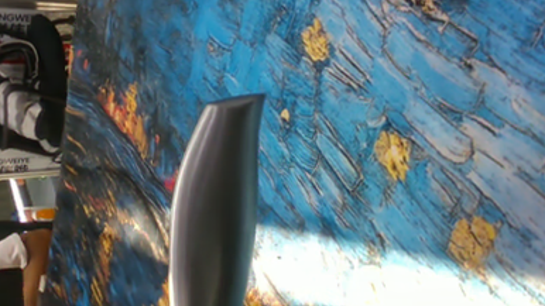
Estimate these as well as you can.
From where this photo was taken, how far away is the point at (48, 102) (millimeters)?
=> 2641 mm from the camera.
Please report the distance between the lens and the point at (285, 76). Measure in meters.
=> About 0.361 m from the camera.
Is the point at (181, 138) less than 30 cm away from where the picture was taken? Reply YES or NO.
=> NO.
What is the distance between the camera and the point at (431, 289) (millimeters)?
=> It's roughly 278 mm from the lens.
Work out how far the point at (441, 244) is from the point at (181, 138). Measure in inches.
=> 10.3 in or so.
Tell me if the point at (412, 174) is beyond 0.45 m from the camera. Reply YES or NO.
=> NO.
